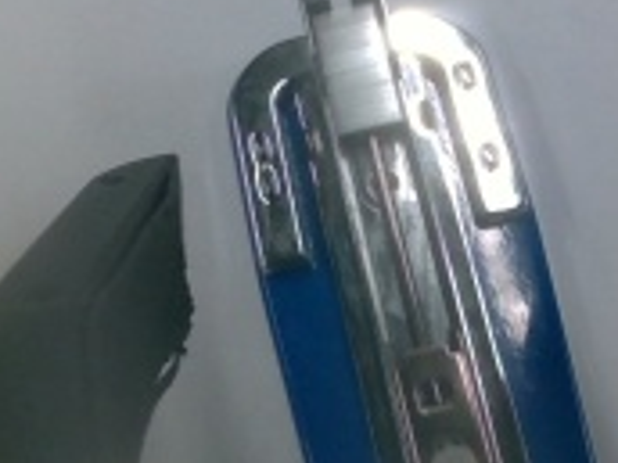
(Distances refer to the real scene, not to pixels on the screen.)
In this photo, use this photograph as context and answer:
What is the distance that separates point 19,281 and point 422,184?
7.8cm

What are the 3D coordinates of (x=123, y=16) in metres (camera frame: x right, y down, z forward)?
(-0.043, -0.051, 0.182)

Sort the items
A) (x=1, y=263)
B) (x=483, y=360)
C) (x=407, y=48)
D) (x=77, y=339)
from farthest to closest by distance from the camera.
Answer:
(x=1, y=263) > (x=407, y=48) > (x=483, y=360) > (x=77, y=339)

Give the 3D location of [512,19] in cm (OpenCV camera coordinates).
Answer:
(4.6, -4.7, 16.9)

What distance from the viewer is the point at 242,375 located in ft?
0.527

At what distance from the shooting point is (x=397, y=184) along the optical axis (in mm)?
134

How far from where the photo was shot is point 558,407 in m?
0.137

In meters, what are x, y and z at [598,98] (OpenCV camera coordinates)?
(0.062, -0.029, 0.162)

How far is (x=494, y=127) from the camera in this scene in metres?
0.149

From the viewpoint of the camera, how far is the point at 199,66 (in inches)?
6.97

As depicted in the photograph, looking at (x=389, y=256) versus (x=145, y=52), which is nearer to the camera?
(x=389, y=256)

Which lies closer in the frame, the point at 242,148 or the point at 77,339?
the point at 77,339

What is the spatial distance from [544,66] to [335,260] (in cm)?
6.7

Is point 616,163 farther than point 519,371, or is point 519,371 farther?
point 616,163

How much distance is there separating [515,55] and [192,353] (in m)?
0.094

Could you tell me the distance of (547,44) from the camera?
6.55 inches

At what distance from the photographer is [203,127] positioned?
17.3cm

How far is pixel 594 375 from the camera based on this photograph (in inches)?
5.95

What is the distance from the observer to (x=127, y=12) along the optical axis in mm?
182

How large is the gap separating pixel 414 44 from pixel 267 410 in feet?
0.257

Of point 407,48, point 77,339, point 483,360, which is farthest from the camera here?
point 407,48
